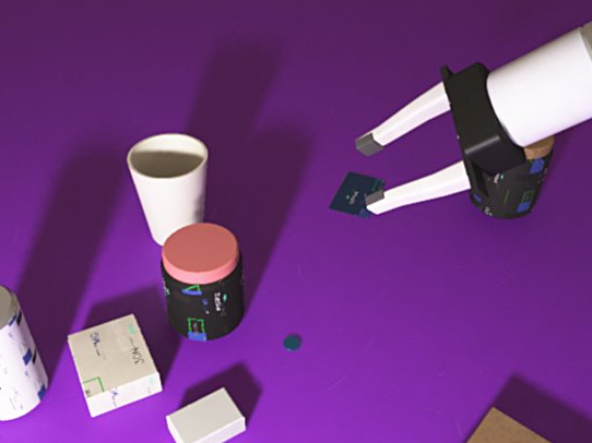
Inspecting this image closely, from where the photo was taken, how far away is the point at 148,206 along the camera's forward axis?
0.73 metres

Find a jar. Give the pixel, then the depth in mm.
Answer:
[203,282], 611 mm

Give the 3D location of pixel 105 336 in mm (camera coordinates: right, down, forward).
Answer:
(-187, 113, 634)

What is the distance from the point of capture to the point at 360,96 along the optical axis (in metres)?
1.05

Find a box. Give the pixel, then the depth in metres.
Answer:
[114,364], 0.609 metres

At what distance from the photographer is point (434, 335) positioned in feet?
2.25

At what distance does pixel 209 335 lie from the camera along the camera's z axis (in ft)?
2.16

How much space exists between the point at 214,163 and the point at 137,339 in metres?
0.34

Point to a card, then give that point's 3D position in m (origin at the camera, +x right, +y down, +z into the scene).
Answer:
[355, 194], at (0.078, -0.035, 0.859)

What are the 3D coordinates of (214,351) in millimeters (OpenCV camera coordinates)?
(-83, 133, 660)

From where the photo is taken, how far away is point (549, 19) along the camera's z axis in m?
1.29

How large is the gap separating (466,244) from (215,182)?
33.3 centimetres

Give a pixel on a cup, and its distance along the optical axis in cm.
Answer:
(175,193), 70.9 cm

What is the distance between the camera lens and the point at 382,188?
2.857 feet

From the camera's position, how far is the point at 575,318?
2.324 feet

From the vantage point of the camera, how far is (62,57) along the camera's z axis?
3.713 ft
